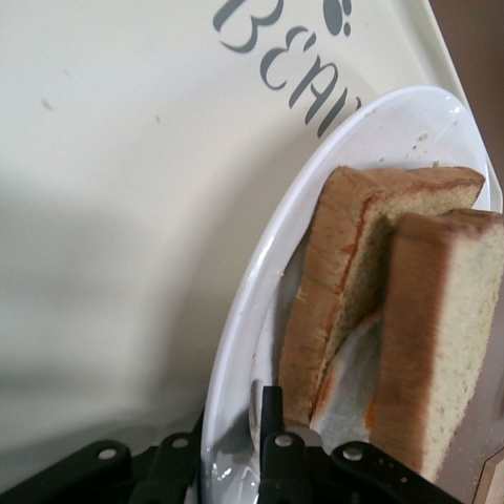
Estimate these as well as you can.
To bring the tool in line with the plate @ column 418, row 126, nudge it right.
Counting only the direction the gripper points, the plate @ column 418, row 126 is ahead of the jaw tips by 1.5 centimetres.
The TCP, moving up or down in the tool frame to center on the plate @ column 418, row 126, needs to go 11.6 centimetres up.
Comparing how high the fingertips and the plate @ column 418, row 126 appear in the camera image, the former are lower.
